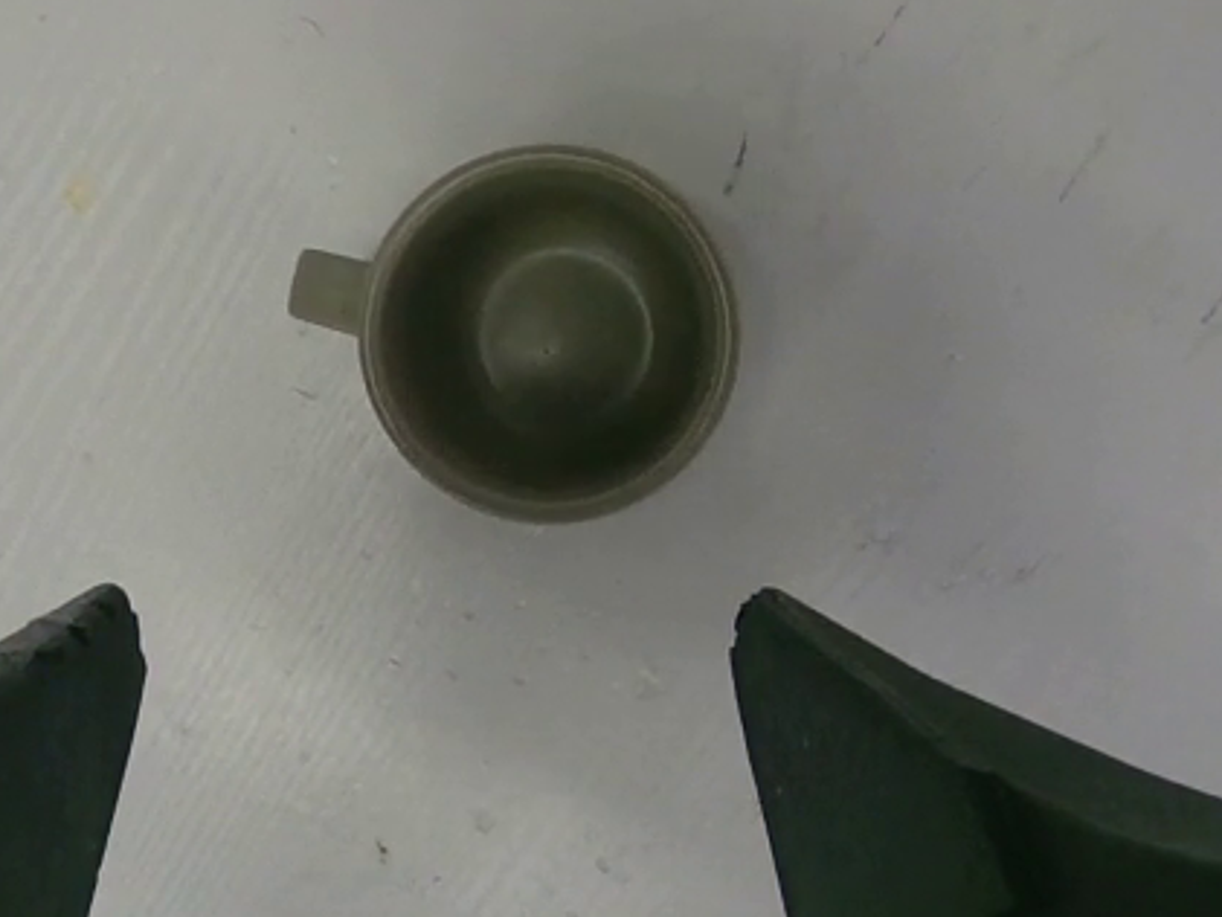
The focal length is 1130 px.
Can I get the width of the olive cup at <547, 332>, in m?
0.064
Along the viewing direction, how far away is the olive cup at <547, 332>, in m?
0.242
